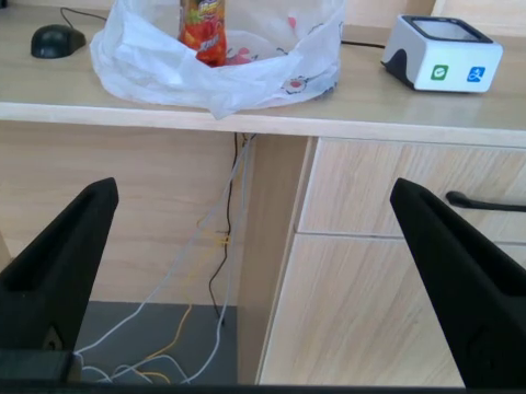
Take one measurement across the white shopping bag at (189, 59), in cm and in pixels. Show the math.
Physical size ≈ 28.7 cm
Edges: (92, 59), (338, 59)
Apparent size = 338 − 92 = 246 px
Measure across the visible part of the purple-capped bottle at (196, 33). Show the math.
Physical size ≈ 5.6 cm
Edges: (180, 33), (225, 33)
Apparent size = 225 − 180 = 45 px
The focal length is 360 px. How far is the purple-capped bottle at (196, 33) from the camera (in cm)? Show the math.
Depth = focal length × physical size ÷ apparent size = 360 × 5.6 ÷ 45 = 44.8 cm
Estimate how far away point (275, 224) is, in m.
0.55
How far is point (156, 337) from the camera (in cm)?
120.4
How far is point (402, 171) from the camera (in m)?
0.40
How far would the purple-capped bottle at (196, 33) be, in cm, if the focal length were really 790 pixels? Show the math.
Depth = focal length × physical size ÷ apparent size = 790 × 5.6 ÷ 45 = 98.3 cm
